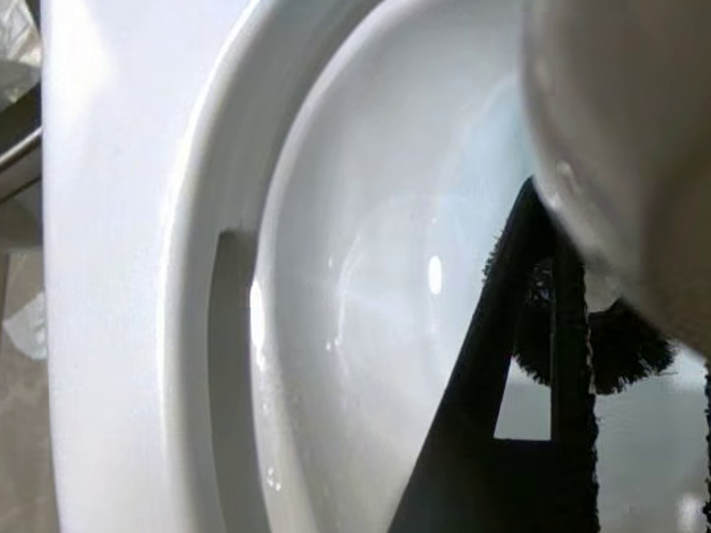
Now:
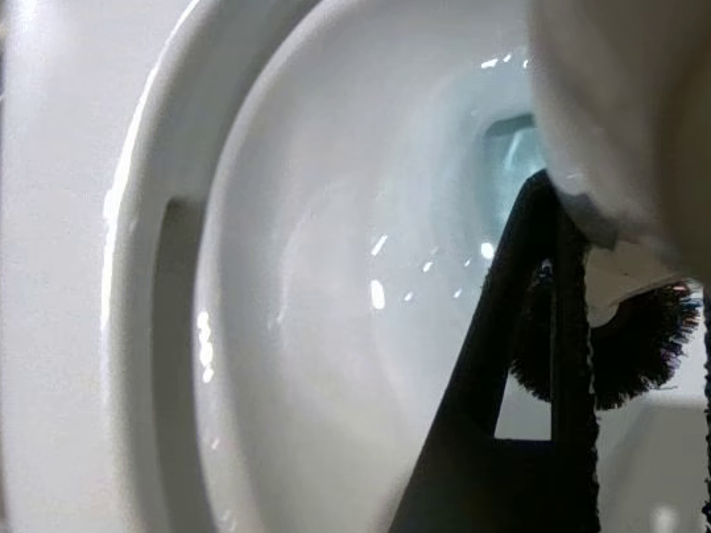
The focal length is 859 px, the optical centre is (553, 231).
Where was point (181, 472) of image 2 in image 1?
[245, 519]
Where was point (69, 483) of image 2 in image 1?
out of view
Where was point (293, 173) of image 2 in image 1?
[346, 194]
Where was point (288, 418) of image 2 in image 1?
[350, 452]
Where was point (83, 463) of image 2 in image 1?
[145, 518]
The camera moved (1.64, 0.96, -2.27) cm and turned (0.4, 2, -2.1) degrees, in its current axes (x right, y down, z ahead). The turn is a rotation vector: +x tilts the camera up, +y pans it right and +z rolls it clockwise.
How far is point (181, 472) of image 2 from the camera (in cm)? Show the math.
Same point in image 1: (245, 519)
Lens distortion: small
Corrected for the turn = (245, 519) rotated by (-0.4, -2, 2.1) degrees = (199, 517)
Disparity in y = 517 - 472 = 45 px
Pixels from centre = 517 - 231 = 286 px
Depth = (focal length * move down - pixels from centre * move ahead) / disparity = (859 * 0.96 - 286 * (-2.27)) / 45 = (824.64 - (-649.22)) / 45 = 1473.86 / 45 = 32.8 cm
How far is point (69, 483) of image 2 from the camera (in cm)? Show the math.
Same point in image 1: out of view, so can't triangulate
Estimated depth ~ 29.1 cm
